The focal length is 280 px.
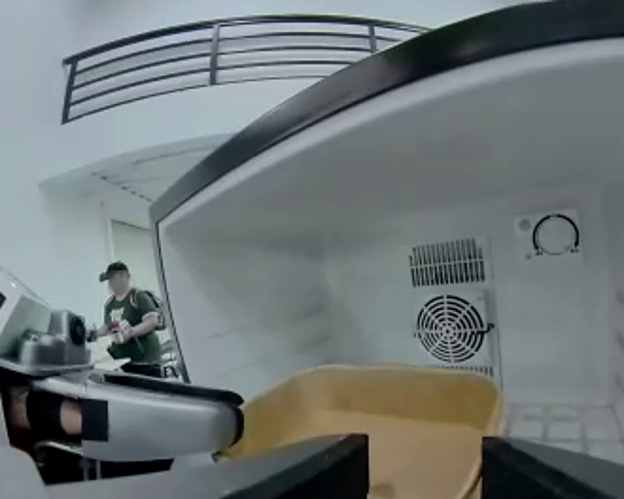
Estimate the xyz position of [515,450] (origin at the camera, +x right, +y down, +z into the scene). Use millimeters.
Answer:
(64, 68, 64)

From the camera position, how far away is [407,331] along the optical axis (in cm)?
32.6

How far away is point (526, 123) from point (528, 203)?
0.548 feet

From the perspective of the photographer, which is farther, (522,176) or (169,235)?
(169,235)

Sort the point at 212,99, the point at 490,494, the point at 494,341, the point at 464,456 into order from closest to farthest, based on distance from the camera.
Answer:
the point at 490,494 < the point at 464,456 < the point at 494,341 < the point at 212,99

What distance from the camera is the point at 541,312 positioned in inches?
8.42

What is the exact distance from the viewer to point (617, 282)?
0.477ft

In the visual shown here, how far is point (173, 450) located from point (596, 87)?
0.231 meters

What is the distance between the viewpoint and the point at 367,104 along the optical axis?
11.3 centimetres

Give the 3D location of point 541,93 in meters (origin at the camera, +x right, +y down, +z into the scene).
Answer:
(0.076, -0.062, 0.077)

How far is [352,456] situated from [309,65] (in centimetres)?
308.1

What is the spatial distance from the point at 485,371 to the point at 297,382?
0.209m

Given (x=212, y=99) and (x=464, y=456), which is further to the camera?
(x=212, y=99)

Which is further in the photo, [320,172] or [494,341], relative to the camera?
[494,341]

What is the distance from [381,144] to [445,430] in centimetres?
16.3

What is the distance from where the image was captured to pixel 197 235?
11.19 inches

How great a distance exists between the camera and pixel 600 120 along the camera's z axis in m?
0.081

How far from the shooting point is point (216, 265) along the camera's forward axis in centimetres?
30.1

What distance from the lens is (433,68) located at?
0.092 metres

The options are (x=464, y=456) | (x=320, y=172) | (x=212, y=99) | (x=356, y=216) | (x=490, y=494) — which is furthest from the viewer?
(x=212, y=99)

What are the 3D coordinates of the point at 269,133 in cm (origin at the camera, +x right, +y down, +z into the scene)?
(-2.4, -6.0, 15.4)

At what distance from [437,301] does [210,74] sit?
298.8 cm

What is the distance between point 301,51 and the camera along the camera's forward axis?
259.9 cm
